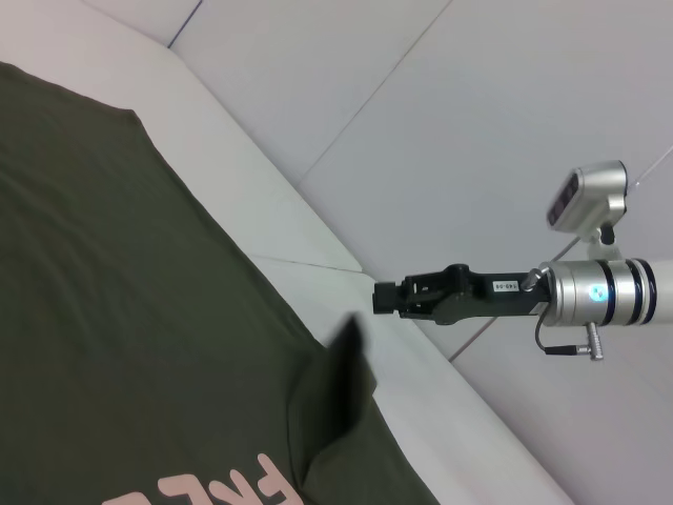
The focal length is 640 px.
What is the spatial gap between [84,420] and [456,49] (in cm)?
76.3

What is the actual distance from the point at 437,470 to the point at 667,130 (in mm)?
507

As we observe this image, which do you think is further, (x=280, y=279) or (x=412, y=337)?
(x=412, y=337)

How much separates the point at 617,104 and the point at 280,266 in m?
0.477

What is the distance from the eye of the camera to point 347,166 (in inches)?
39.65

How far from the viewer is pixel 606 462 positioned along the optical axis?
811 millimetres

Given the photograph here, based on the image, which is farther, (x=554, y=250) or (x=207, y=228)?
(x=554, y=250)

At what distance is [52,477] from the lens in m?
0.310

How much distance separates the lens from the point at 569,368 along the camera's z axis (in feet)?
2.743

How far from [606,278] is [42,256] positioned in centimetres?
43.3

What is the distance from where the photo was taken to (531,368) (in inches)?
33.79

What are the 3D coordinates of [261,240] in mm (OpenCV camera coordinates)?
(-81, -19, 759)

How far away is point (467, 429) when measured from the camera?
0.750 metres

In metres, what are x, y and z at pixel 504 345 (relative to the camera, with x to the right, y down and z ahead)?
(0.238, 0.121, 0.877)

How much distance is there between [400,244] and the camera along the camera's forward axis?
95.8cm

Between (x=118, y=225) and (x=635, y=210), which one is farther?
(x=635, y=210)

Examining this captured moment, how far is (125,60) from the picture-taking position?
935 millimetres

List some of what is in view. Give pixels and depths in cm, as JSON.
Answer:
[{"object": "pale tiled floor", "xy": [441, 137], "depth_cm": 93.4}]
